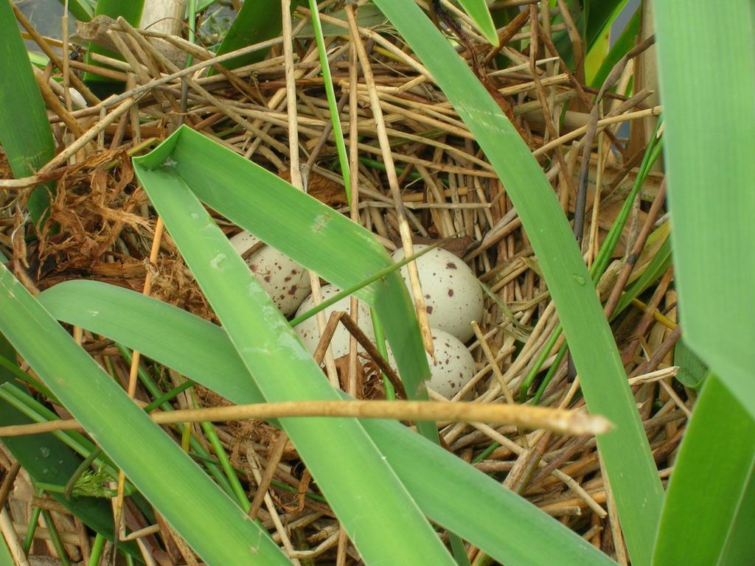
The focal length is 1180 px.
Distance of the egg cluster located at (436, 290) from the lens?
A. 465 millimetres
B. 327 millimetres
A
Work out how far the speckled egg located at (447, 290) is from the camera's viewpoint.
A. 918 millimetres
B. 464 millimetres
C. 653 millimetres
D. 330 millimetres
B
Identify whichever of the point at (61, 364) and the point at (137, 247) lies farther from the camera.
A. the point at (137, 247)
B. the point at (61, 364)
A
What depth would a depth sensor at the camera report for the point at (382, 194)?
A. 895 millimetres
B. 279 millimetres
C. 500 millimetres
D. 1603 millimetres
C
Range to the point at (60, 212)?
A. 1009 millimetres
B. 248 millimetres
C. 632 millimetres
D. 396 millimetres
D
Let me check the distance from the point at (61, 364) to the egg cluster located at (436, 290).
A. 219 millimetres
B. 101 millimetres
A
